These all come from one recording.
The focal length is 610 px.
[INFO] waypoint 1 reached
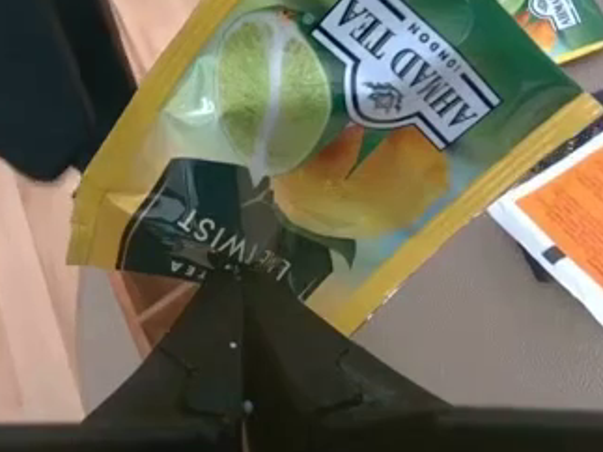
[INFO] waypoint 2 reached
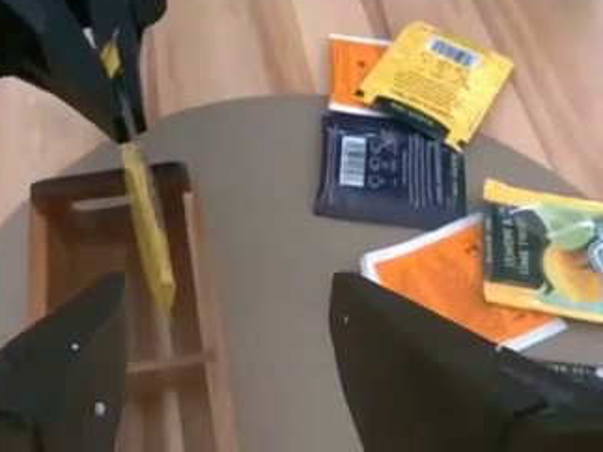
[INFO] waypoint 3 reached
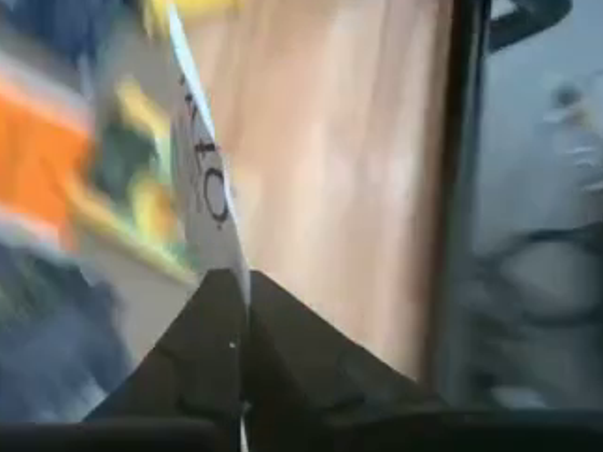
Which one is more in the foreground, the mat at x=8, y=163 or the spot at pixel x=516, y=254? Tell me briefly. The nearer one is the mat at x=8, y=163.
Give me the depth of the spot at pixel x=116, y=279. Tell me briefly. Somewhere near 26.1 cm.
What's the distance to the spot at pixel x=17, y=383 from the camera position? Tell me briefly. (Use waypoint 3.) Depth: 22.0 cm.
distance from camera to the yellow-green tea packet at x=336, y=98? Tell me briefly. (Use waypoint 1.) It's roughly 9.1 cm from the lens.
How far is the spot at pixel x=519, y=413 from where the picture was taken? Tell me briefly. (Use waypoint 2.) Maybe 6.6 cm.
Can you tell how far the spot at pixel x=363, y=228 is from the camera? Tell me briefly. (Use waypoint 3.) Close to 37.7 cm.
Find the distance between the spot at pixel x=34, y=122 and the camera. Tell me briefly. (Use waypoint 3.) Close to 24.0 cm.
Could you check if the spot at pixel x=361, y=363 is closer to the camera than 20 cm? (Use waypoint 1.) yes
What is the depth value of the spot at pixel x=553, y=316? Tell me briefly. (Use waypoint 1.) Looks like 29.5 cm.
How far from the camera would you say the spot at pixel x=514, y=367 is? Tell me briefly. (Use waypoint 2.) It's roughly 7.6 cm from the lens.
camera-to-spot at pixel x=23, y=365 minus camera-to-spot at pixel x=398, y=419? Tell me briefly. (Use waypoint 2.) Depth difference is -2.2 cm.
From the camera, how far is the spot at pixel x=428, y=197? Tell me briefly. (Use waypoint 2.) Around 33.0 cm.
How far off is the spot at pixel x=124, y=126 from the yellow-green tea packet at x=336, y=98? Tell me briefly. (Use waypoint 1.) 3.2 cm
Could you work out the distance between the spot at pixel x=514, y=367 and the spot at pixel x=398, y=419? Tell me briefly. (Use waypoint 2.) It's about 1.8 cm.
